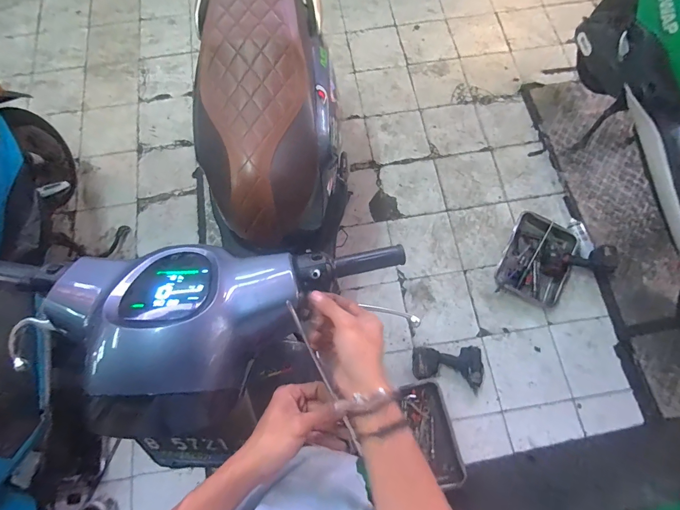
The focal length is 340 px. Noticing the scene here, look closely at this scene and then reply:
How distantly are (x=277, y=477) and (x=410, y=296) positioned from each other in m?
1.16

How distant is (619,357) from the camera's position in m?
1.45

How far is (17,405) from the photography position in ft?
4.05

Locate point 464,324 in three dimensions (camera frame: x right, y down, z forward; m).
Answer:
(0.550, 0.309, 1.491)

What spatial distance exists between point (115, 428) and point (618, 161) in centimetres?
225.7

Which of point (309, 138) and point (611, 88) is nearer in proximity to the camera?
point (309, 138)

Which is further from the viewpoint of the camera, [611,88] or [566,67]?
[566,67]

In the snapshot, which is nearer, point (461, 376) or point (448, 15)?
point (461, 376)

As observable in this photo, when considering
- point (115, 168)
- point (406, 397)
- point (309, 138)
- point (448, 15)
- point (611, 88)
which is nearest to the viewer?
point (309, 138)

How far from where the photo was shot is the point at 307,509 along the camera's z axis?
0.41 m

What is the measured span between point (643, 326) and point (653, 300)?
16.9cm

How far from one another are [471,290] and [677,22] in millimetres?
1168

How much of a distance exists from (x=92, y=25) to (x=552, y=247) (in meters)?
2.92

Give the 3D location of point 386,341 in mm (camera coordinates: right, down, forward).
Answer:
(206, 384, 1493)

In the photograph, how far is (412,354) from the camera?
4.724ft

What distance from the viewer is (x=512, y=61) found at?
192.1cm

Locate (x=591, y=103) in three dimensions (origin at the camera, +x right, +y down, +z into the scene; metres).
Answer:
(1.347, -0.811, 1.805)

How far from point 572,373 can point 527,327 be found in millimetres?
250

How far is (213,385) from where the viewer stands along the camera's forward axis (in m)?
0.44

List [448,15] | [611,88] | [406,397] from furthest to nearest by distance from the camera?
[448,15] > [611,88] > [406,397]

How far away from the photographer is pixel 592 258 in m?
1.48

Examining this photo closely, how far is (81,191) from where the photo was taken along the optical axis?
5.647ft

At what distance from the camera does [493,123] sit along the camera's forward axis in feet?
5.89
